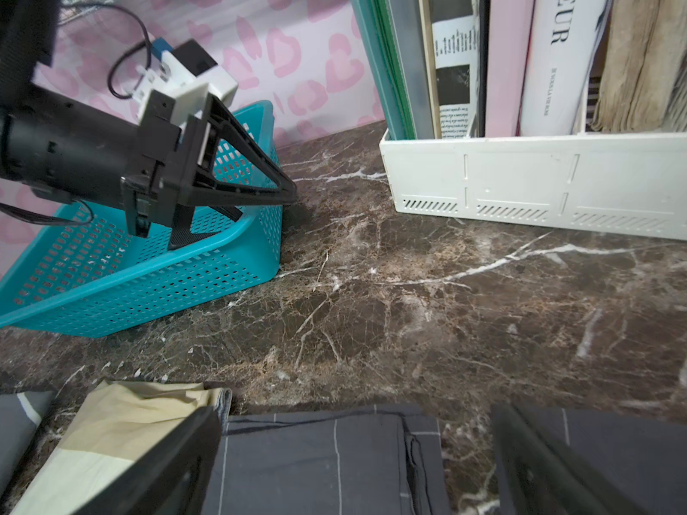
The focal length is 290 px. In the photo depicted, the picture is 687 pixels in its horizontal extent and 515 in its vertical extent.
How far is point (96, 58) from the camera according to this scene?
1.680ft

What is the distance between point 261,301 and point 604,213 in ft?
1.131

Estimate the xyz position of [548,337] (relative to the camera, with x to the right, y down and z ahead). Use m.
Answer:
(0.161, 0.058, 0.218)

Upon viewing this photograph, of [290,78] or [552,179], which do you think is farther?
[290,78]

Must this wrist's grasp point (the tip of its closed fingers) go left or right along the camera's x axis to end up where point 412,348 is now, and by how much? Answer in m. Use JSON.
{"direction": "right", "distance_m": 0.056}

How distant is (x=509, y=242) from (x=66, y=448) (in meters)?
0.506

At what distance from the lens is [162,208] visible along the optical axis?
8.05 inches

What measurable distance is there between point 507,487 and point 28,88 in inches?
11.86

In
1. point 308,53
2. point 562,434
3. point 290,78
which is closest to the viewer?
point 562,434

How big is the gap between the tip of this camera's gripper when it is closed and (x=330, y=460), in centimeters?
16.1

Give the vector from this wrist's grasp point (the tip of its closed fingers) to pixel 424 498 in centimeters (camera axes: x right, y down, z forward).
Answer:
(5.0, 10.0, 9.6)

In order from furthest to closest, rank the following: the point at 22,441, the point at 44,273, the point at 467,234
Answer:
the point at 44,273 > the point at 22,441 > the point at 467,234

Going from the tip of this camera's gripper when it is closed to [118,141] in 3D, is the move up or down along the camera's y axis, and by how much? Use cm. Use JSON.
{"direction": "up", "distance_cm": 12.3}

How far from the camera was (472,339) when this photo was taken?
23.7 cm

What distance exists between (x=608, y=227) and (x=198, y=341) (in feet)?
1.412

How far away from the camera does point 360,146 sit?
46.1 cm

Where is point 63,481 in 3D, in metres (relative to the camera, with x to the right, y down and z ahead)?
(-0.284, 0.213, 0.304)

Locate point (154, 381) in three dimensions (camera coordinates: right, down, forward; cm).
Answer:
(-21.4, 13.1, 33.5)

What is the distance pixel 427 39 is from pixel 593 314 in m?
0.254

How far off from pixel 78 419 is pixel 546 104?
22.01 inches

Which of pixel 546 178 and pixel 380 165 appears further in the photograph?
pixel 380 165

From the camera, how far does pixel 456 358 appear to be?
0.234 meters

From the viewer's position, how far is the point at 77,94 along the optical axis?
0.568 m

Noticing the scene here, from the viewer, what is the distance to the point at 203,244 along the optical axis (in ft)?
0.872

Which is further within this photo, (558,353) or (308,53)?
(308,53)

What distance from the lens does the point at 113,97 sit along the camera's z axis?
56.3 centimetres

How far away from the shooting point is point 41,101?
18.4cm
